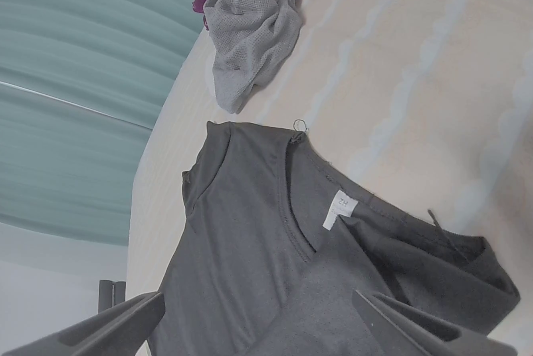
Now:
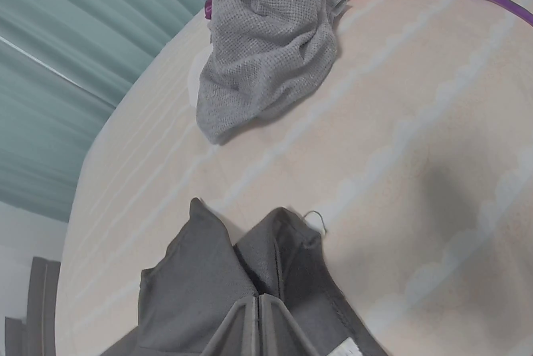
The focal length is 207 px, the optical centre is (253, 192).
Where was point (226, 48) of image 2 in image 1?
[223, 43]
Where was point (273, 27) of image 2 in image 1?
[248, 19]
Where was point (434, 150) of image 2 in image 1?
[369, 51]
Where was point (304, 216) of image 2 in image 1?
[293, 127]
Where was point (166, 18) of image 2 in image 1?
[176, 42]
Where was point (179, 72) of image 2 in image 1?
[198, 80]
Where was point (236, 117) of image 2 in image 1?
[240, 86]
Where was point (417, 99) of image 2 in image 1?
[354, 27]
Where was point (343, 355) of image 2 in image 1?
[337, 204]
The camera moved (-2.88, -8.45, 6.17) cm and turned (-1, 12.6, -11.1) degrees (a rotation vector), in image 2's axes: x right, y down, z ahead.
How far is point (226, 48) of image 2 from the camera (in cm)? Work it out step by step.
Same point in image 1: (223, 43)
Lens distortion: too large to triangulate
Depth by eye ≈ 18.3 cm
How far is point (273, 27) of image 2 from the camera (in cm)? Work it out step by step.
Same point in image 1: (248, 19)
Lens distortion: too large to triangulate
Depth by eye ≈ 15.9 cm
